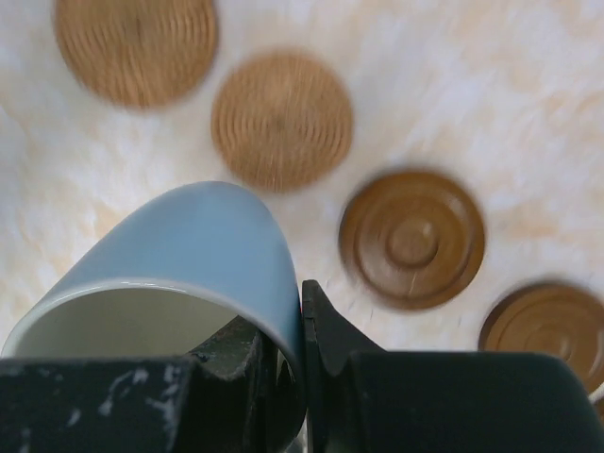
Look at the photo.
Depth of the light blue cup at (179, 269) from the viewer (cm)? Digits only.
9.3
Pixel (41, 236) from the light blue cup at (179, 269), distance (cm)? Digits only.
24.5
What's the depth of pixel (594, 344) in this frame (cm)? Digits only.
29.5
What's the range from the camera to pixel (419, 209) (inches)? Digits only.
10.7
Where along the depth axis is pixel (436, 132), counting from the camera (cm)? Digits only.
27.0
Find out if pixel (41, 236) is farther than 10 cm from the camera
Yes.
